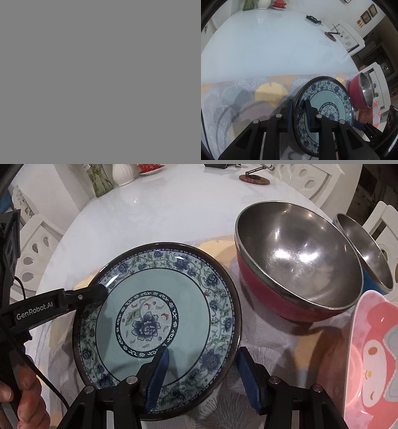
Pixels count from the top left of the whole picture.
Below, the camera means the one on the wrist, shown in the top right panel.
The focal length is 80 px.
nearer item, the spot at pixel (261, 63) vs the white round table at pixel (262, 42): spot at pixel (261, 63)
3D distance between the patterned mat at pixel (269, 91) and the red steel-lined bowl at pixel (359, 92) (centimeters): 20.8
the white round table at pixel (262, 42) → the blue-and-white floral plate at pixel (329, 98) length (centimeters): 21.4
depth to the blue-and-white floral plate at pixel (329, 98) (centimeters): 15.5
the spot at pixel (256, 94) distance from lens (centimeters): 10.6
